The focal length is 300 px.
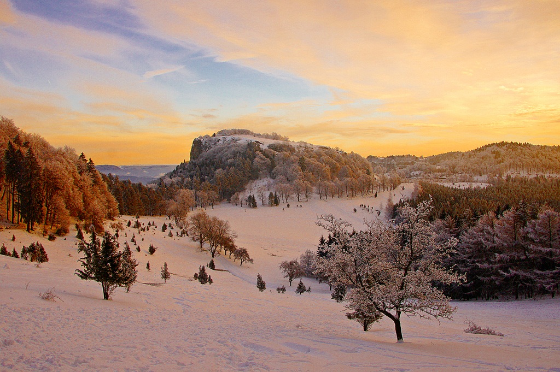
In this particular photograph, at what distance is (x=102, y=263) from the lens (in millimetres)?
16547

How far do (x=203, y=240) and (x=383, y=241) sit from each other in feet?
141

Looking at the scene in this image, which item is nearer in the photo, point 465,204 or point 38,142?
point 38,142

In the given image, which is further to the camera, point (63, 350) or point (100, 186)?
point (100, 186)

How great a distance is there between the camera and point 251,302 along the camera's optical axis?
77.0ft

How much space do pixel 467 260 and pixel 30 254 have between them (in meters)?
43.4

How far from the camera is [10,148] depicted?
1346 inches

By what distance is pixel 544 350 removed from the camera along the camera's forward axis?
1266 centimetres

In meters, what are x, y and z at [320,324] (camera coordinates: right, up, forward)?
(2.28, -7.87, 17.23)

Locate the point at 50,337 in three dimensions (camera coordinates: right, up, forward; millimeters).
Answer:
(-7578, -5022, 10047)

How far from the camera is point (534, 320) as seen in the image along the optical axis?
69.8 ft

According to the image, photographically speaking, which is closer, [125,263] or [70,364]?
[70,364]

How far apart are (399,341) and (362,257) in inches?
172

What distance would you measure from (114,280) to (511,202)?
76.2m

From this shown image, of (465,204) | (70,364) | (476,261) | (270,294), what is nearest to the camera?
(70,364)

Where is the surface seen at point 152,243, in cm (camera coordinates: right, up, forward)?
(-1831, -824, 4362)

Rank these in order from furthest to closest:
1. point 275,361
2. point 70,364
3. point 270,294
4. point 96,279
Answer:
point 270,294
point 96,279
point 275,361
point 70,364

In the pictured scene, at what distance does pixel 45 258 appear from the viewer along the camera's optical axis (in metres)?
25.6

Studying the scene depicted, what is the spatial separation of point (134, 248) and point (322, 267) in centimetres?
3196

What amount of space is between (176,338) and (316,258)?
6.85 meters

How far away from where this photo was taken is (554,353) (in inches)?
483

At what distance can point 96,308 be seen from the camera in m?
14.5

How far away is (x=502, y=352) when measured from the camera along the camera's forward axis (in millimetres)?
11688
